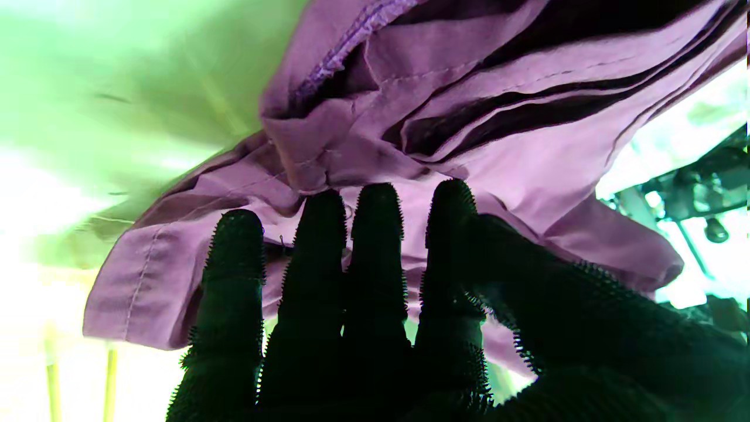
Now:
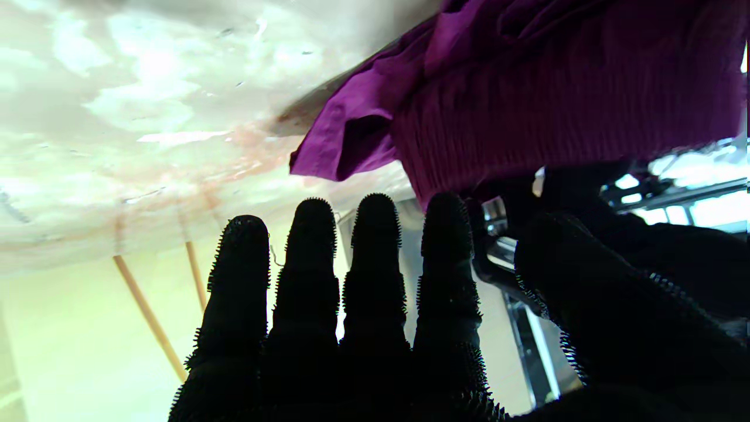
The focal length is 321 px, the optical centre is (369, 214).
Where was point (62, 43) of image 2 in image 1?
out of view
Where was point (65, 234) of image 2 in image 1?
out of view
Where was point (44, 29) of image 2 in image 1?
out of view
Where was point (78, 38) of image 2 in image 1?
out of view
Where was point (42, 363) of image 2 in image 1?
out of view
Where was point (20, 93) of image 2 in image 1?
out of view
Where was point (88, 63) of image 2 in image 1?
out of view
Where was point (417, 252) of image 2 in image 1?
hidden
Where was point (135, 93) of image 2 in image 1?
out of view
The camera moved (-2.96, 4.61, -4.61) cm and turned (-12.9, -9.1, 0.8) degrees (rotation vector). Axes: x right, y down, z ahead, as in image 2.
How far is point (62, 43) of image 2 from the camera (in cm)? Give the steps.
Match in image 1: out of view, so can't triangulate
Depth ≈ 10.1 cm
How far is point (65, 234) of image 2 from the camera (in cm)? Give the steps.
Match in image 1: out of view, so can't triangulate
Depth ≈ 29.5 cm
